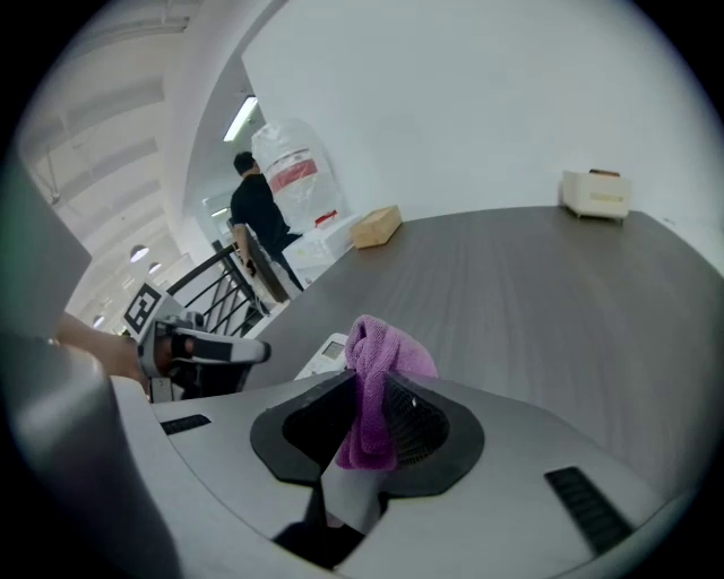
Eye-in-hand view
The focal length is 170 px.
### What is the distance between the camera and point x=434, y=242?
About 43.8cm.

### how far away is point x=386, y=256 from the camera in this shot
The depth is 46.7cm.

### Distance of point x=265, y=319 from the lens?
That's 182.5cm.

### Depth estimate for point x=430, y=368, please.
Roughly 11.2cm.

### How distant is point x=291, y=210 from point x=386, y=256?
Around 42.7cm.

### Work out how far point x=467, y=232 is from the camera's viewpoint.
I'd estimate 42.2cm.

